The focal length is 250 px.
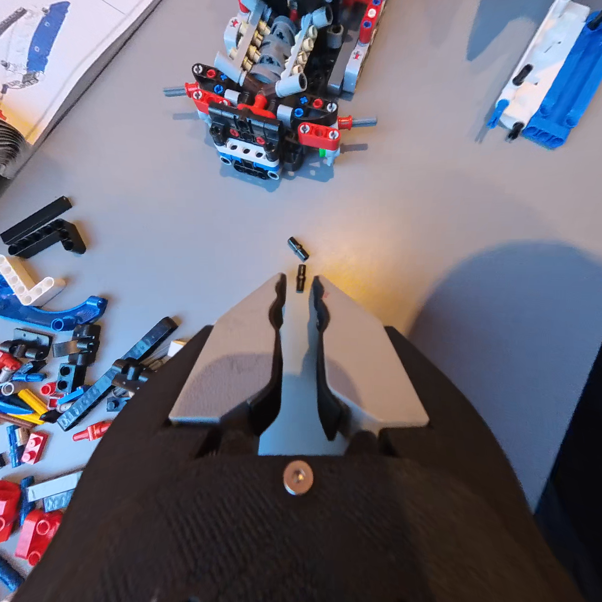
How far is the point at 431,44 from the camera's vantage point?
0.169 meters

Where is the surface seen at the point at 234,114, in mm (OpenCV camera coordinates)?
(-34, -97, 131)

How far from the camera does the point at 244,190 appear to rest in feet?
0.540

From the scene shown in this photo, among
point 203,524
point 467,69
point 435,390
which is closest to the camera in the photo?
point 203,524

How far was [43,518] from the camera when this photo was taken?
0.141 m

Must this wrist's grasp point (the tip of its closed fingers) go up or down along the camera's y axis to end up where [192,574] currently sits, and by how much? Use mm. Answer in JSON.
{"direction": "down", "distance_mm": 57}

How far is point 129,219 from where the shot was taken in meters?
0.165

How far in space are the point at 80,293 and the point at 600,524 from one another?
34.1 centimetres

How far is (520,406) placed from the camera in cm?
14.4

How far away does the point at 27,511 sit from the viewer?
0.144 m

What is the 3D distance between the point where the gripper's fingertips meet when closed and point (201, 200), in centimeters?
8.3

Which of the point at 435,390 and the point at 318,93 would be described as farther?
the point at 318,93

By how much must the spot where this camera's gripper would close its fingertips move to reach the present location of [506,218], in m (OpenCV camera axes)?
(0.126, -0.036, 0.003)

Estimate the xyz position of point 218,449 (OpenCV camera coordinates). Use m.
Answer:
(-0.020, 0.037, 0.063)

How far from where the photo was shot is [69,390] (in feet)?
0.481

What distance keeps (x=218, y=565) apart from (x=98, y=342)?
16.3 cm

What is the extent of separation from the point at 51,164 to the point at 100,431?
0.583 ft

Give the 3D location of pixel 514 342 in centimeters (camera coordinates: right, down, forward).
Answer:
(12.5, 2.4, 14.7)

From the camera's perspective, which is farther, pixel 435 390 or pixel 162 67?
pixel 162 67

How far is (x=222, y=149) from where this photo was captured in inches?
5.79

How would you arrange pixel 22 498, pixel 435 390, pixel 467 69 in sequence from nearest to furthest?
pixel 435 390, pixel 22 498, pixel 467 69

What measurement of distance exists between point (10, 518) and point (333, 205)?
257mm

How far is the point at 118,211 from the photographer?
0.166 m

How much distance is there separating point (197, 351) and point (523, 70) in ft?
0.729

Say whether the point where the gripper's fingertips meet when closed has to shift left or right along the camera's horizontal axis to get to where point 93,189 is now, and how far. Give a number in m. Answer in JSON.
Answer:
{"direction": "left", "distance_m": 0.138}

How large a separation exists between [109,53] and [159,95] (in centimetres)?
4.7
